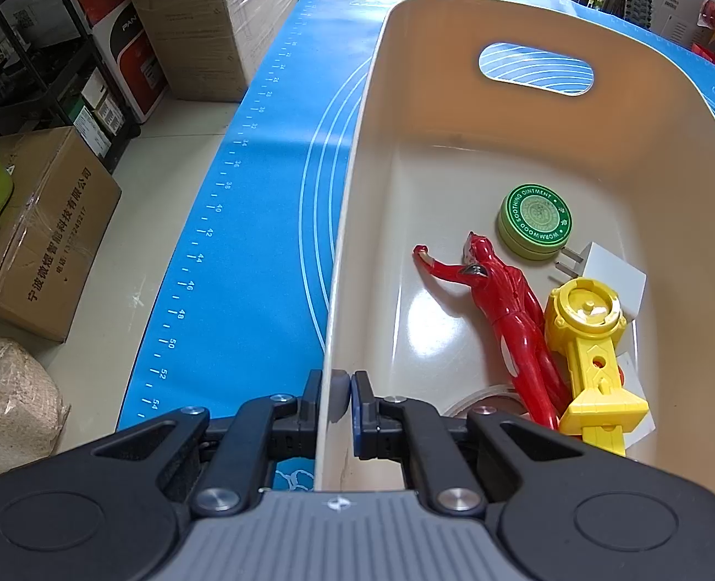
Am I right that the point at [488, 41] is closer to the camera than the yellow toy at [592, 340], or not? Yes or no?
No
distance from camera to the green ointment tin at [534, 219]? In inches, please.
9.4
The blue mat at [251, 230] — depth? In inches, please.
10.4
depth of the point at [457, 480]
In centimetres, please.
6.2
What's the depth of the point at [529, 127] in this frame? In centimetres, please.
26.0
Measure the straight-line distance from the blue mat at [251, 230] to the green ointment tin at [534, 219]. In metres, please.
0.184
